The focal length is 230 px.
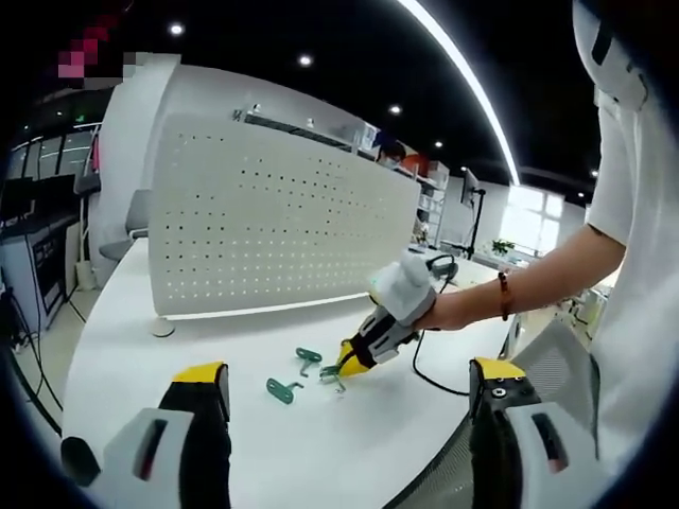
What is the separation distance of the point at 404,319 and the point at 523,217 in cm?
615.3

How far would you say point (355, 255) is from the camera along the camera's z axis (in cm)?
59.1

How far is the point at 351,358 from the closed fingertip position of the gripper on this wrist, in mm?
200

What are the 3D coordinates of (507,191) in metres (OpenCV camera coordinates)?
(4.267, -1.802, 4.558)

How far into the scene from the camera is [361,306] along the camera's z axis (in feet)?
1.910

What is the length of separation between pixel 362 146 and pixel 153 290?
3.096 metres

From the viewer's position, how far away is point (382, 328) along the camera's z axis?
307mm

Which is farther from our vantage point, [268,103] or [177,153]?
[268,103]

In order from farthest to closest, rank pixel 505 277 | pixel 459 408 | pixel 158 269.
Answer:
1. pixel 158 269
2. pixel 459 408
3. pixel 505 277

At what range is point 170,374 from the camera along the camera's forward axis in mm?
213

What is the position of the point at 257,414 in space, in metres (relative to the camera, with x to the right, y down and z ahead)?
(-0.108, 0.190, 0.212)

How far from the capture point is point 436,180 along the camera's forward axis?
475.6 centimetres

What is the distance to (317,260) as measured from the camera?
20.27 inches

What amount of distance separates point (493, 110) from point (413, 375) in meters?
2.987

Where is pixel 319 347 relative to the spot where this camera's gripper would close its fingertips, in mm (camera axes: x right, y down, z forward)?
(-43, 107, 258)

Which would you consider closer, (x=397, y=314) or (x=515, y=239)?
(x=397, y=314)

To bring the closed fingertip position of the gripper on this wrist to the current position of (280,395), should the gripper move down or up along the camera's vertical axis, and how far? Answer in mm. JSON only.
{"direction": "down", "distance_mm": 124}

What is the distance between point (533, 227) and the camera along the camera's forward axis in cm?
414.7

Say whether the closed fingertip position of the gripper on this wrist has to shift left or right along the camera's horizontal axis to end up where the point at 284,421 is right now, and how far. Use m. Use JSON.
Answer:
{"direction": "left", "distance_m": 0.071}

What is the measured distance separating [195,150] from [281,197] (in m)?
0.193

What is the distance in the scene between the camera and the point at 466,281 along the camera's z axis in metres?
1.058

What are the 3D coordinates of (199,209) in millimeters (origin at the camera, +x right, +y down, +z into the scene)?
(-248, -86, 318)

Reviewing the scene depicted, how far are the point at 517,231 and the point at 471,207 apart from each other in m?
3.792

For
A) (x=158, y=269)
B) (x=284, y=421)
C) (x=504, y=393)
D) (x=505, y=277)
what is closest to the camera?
(x=504, y=393)

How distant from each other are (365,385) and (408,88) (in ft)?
11.943

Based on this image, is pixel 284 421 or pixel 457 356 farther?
pixel 457 356

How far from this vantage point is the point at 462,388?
30.7 cm
